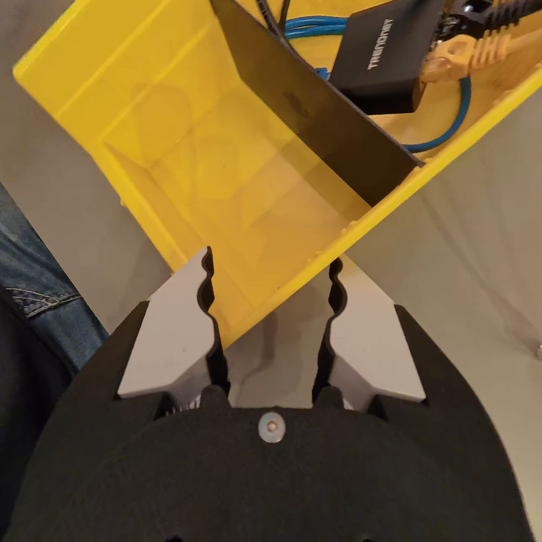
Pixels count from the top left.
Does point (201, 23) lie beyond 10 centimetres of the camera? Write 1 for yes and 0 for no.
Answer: 1
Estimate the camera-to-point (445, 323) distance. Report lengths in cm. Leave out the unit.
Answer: 16.9
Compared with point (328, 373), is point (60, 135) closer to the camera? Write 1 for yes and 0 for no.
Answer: 0
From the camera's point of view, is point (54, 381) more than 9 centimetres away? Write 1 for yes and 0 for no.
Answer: 1
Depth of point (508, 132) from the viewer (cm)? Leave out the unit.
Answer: 17.4
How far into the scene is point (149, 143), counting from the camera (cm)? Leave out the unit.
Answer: 20.9
